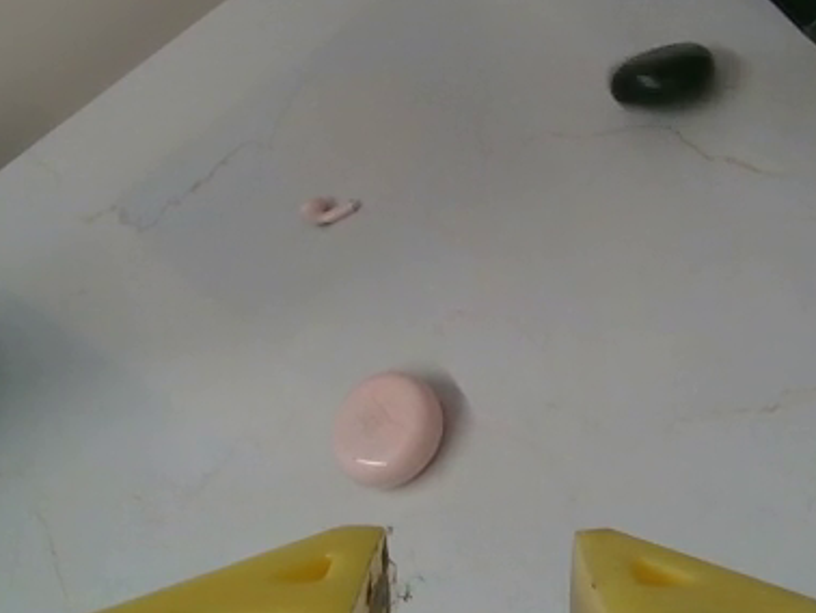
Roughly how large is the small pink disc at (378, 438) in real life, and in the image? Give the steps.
Actual size ~ 4.6 cm
Opposite edges: (346, 471), (428, 389)
Apparent size = sqrt((428 - 346)**2 + (471 - 389)**2) = 116 px
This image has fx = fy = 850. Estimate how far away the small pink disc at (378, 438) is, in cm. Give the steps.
Distance = focal length * actual size / apparent size = 850 * 4.6 / 116 = 33.7 cm
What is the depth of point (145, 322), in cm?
47.9
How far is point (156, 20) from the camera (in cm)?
73.1
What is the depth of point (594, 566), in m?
0.080
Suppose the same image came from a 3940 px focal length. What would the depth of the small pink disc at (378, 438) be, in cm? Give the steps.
Distance = focal length * actual size / apparent size = 3940 * 4.6 / 116 = 156.2 cm
